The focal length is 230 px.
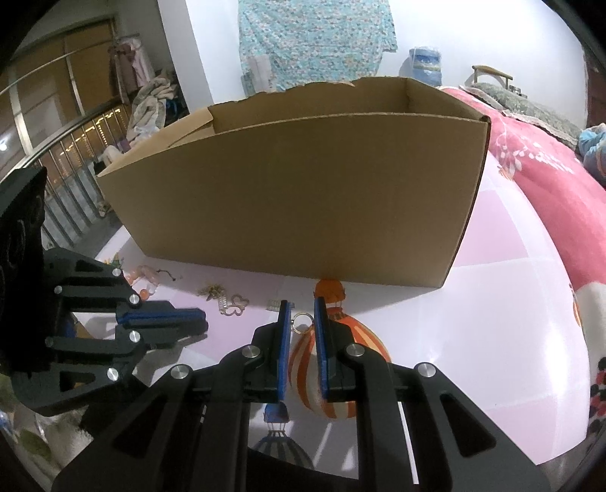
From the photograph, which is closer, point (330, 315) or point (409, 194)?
point (409, 194)

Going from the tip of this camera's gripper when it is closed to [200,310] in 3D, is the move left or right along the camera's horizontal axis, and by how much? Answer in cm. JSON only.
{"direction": "left", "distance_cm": 6.6}

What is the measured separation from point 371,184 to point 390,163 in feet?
0.044

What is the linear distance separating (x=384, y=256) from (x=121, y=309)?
166 millimetres

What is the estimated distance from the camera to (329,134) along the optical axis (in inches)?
3.33

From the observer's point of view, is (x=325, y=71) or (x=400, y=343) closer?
(x=400, y=343)

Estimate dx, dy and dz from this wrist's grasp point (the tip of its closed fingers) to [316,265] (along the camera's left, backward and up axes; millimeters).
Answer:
(-9, -26, 26)

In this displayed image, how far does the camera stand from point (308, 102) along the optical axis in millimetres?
260

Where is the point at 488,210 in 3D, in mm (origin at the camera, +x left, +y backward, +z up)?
(-176, -164, 38)

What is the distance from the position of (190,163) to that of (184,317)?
92mm

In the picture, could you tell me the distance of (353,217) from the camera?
0.115m

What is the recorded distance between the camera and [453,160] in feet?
0.251

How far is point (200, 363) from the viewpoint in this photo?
0.134 meters

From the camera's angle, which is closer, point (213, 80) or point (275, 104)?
point (275, 104)

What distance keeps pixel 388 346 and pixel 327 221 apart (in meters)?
0.080

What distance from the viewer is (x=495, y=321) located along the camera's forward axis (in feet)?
0.343

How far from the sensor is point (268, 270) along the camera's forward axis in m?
0.176

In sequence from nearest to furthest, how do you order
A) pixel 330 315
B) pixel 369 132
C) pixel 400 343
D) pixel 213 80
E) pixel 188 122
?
pixel 369 132 → pixel 400 343 → pixel 330 315 → pixel 188 122 → pixel 213 80

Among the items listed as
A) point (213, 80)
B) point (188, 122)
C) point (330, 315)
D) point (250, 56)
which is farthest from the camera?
point (250, 56)

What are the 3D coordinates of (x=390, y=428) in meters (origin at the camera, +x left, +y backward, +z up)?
(-0.023, -0.044, -0.046)

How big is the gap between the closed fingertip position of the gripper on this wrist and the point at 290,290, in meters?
0.037

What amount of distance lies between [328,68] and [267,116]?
180.5 cm

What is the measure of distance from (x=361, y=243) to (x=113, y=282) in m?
0.167

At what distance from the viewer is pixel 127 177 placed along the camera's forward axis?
0.442 ft

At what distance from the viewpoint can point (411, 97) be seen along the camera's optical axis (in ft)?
0.667

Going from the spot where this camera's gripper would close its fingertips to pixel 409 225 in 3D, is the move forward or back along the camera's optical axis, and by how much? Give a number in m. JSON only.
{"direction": "back", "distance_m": 0.020}

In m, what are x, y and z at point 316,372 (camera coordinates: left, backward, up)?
(-0.009, -0.119, -0.069)
